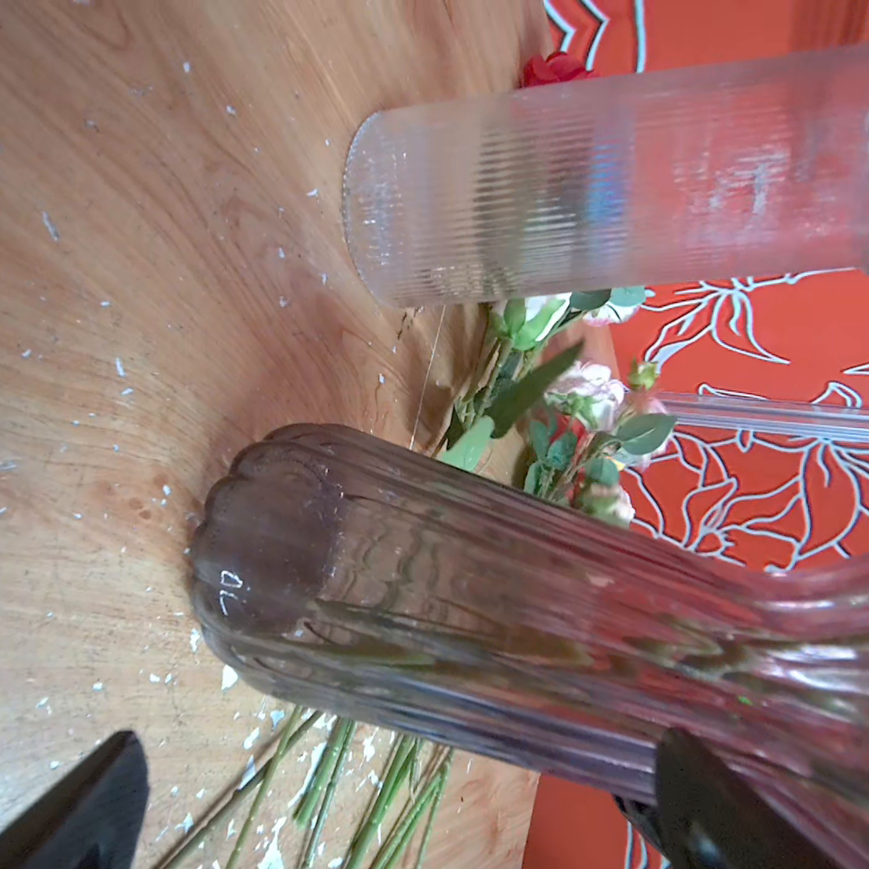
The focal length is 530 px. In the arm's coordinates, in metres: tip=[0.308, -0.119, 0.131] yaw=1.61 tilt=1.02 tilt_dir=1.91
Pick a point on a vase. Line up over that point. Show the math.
Vase: at (408, 598)
Spot straight below the gripper: (49, 590)
Error right in the picture: about 0.058 m
Error up in the picture: about -0.003 m
Picture right, in the arm's axes = (cos(yaw), sin(yaw)) = (cos(1.61), sin(1.61)) = (-0.039, 0.999)
Picture up, in the arm's axes = (-sin(yaw), cos(yaw)) = (-0.999, -0.039)
Move = error right * picture right + error up * picture up = 0.058 * (-0.039, 0.999) + (-0.003) * (-0.999, -0.039) = (0.001, 0.058) m
New position = tip + move = (0.308, -0.119) + (0.001, 0.058) = (0.309, -0.061) m
Length of the move = sqrt(0.001^2 + 0.058^2) = 0.058 m
Already lined up (within 0.02 m)? 0.058 >= 0.02, so no
